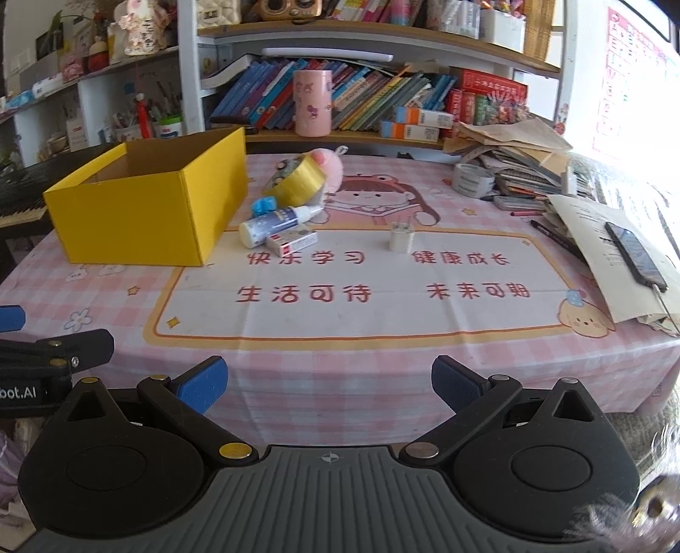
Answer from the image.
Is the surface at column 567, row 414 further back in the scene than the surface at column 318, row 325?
no
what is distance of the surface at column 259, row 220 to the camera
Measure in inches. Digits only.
14.6
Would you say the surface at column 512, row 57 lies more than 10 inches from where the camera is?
yes
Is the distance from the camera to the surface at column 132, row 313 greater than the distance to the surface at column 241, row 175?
no
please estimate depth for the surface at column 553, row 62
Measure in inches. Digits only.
20.9
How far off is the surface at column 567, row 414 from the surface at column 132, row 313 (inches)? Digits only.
13.9
